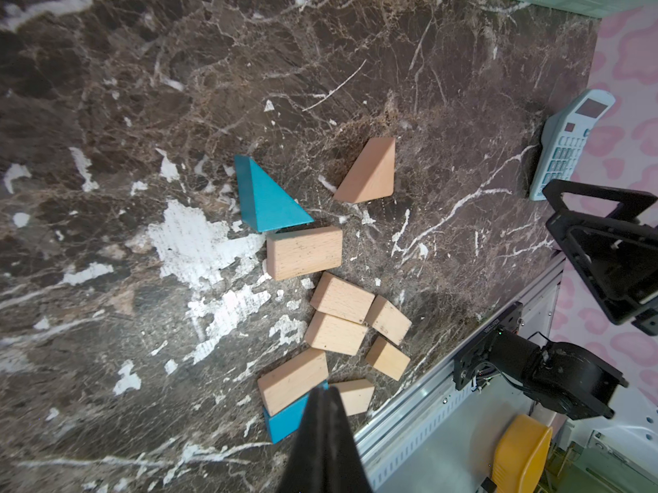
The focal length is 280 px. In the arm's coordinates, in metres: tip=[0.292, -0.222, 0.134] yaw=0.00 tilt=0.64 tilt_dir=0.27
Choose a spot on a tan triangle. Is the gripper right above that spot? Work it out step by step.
Tan triangle: pixel (368, 182)
Where the gripper would land: (222, 278)
Offset right in the picture ≈ 0.103 m
Offset up in the picture ≈ 0.057 m
Picture right, in the arm's axes = (cos(yaw), sin(yaw)) = (cos(0.00), sin(0.00)) = (1.000, 0.000)
Picture up, in the arm's axes = (-sin(yaw), cos(yaw)) = (0.000, 1.000)
Move = offset right × picture right + offset up × picture up = 0.103 × (1.000, 0.000) + 0.057 × (0.000, 1.000) = (0.103, 0.057) m
Goal = tip + move = (0.292, -0.222) + (0.103, 0.057) = (0.395, -0.165) m
Distance to move = √(0.103² + 0.057²) = 0.118 m
Lined up (within 0.02 m)? 0.118 ≥ 0.02, so no
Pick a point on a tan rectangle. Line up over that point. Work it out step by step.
Tan rectangle: pixel (300, 374)
Where the gripper would land: (222, 278)
Offset right in the picture ≈ 0.050 m
Offset up in the picture ≈ -0.091 m
Picture right, in the arm's axes = (cos(yaw), sin(yaw)) = (cos(0.00), sin(0.00)) = (1.000, 0.000)
Picture up, in the arm's axes = (-sin(yaw), cos(yaw)) = (0.000, 1.000)
Move = offset right × picture right + offset up × picture up = 0.050 × (1.000, 0.000) + (-0.091) × (0.000, 1.000) = (0.050, -0.091) m
Goal = tip + move = (0.292, -0.222) + (0.050, -0.091) = (0.342, -0.313) m
Distance to move = √(0.050² + (-0.091)²) = 0.104 m
Already lined up (within 0.02 m)? 0.104 ≥ 0.02, so no
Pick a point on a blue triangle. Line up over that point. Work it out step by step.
Blue triangle: pixel (269, 209)
Where the gripper would land: (222, 278)
Offset right in the picture ≈ 0.024 m
Offset up in the picture ≈ 0.046 m
Picture right, in the arm's axes = (cos(yaw), sin(yaw)) = (cos(0.00), sin(0.00)) = (1.000, 0.000)
Picture up, in the arm's axes = (-sin(yaw), cos(yaw)) = (0.000, 1.000)
Move = offset right × picture right + offset up × picture up = 0.024 × (1.000, 0.000) + 0.046 × (0.000, 1.000) = (0.024, 0.046) m
Goal = tip + move = (0.292, -0.222) + (0.024, 0.046) = (0.316, -0.176) m
Distance to move = √(0.024² + 0.046²) = 0.052 m
Already lined up (within 0.02 m)? 0.052 ≥ 0.02, so no
